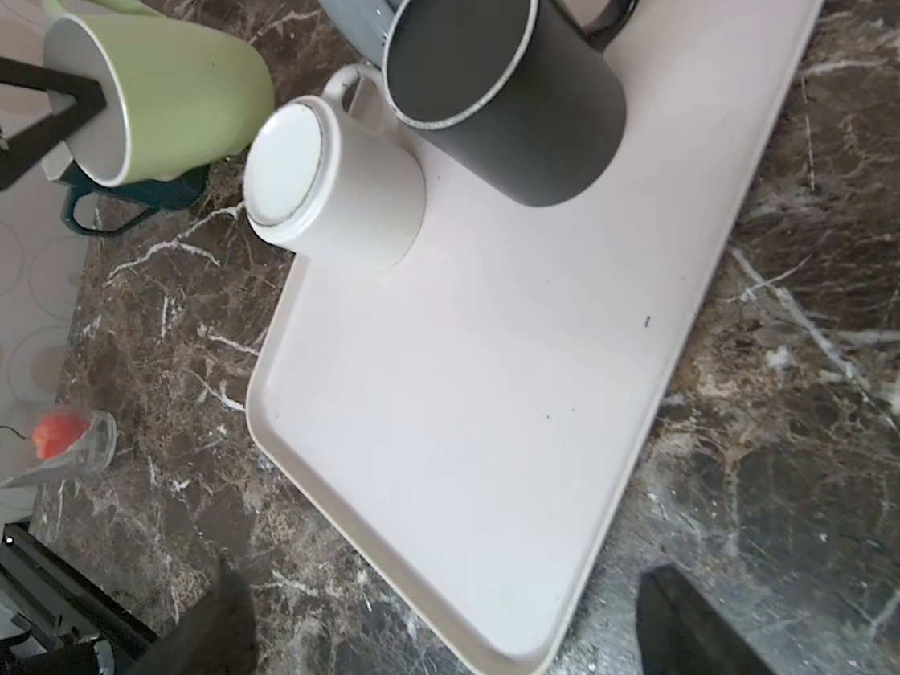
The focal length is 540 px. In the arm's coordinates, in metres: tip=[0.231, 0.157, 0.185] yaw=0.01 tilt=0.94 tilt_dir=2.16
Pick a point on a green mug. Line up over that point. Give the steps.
Green mug: pixel (186, 96)
Going straight down, the gripper lands at: (689, 514)
Error right in the picture ≈ -0.205 m
Error up in the picture ≈ 0.200 m
Picture right, in the arm's axes = (cos(yaw), sin(yaw)) = (cos(0.01), sin(0.01)) = (1.000, 0.010)
Picture up, in the arm's axes = (-sin(yaw), cos(yaw)) = (-0.010, 1.000)
Move = error right × picture right + error up × picture up = -0.205 × (1.000, 0.010) + 0.200 × (-0.010, 1.000) = (-0.207, 0.198) m
New position = tip + move = (0.231, 0.157) + (-0.207, 0.198) = (0.024, 0.355) m
Distance to move = √((-0.207)² + 0.198²) = 0.286 m
Lined up already (within 0.02 m)? 0.286 ≥ 0.02, so no
